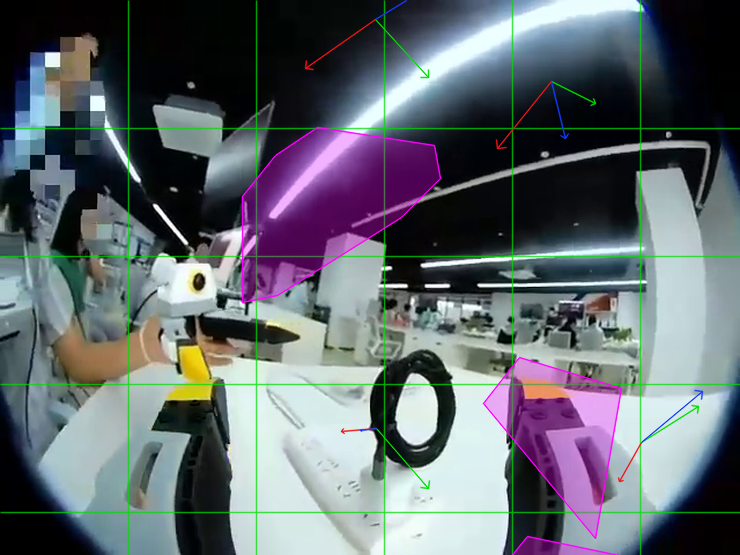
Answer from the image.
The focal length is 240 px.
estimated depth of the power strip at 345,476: 0.18 metres
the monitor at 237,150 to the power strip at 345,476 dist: 1.08 metres
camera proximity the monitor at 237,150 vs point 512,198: The monitor at 237,150
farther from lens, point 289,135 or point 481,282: Point 481,282
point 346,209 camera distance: 4.49 metres
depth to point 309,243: 5.69 metres
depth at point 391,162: 2.95 metres
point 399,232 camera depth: 4.98 metres
